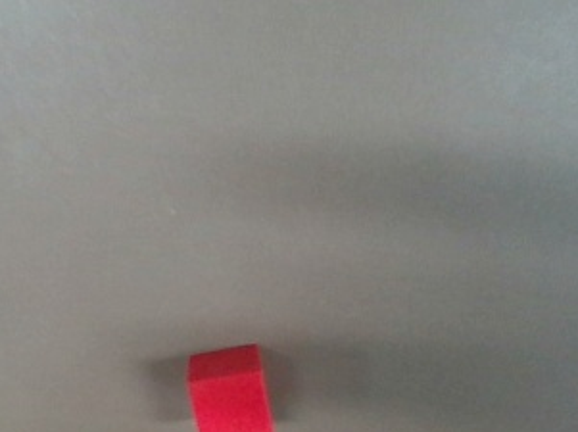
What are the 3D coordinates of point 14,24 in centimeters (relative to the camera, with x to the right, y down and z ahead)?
(-12.1, -8.5, 32.3)

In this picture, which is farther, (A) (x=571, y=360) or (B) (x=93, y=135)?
(A) (x=571, y=360)

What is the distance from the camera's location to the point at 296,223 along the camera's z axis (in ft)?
1.153

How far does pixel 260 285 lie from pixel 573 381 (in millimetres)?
160

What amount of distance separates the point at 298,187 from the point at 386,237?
48mm

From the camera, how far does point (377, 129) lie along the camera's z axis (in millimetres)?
348

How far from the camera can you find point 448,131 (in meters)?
0.352

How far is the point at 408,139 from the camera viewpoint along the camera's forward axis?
35.0cm

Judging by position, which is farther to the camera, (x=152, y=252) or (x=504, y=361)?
(x=504, y=361)

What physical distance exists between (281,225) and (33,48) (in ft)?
0.451

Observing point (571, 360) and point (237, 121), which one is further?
point (571, 360)

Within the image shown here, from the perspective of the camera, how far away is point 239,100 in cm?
34.0

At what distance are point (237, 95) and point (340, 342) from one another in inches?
5.00

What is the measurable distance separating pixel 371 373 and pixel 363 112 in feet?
0.409

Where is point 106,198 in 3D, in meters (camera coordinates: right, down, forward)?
(-0.085, -0.008, 0.340)

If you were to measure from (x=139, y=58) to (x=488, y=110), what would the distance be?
0.157 m

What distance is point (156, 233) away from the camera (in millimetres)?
345

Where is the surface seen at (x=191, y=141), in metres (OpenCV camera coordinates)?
(-0.045, -0.034, 0.340)

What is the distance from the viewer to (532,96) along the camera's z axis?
353mm

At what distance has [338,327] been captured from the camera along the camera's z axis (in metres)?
0.362

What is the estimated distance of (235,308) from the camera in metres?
0.355
